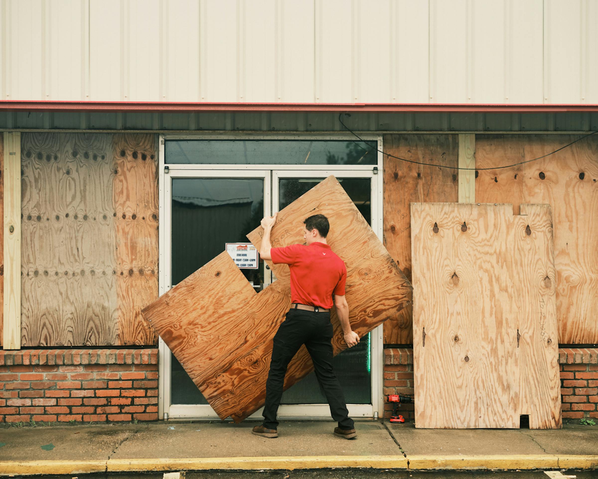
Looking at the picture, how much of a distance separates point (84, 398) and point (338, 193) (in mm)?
3434

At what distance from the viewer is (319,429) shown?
5.14 m

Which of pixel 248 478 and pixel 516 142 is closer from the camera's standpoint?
pixel 248 478

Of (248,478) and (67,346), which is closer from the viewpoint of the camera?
(248,478)

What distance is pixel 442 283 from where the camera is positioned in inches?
208

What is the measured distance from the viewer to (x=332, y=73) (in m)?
5.16

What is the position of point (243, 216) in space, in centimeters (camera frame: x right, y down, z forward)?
(-62, -25, 553)

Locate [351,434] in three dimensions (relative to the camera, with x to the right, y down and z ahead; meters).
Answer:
(0.50, 1.87, 4.79)

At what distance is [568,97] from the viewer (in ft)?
17.1

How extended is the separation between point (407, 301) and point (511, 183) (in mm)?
1867

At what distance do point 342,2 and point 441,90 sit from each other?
1377mm

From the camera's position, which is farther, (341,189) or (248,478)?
(341,189)

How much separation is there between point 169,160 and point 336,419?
322 centimetres

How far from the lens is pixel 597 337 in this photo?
217 inches

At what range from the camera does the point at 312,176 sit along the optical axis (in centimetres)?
553

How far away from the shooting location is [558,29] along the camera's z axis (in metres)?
5.25

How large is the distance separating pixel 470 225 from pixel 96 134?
416cm

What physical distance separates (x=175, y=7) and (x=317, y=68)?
1.58 meters

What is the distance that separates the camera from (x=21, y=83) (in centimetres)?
504

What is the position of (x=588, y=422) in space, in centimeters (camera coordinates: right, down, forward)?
(310, 196, 535)

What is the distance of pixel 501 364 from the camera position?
521 centimetres
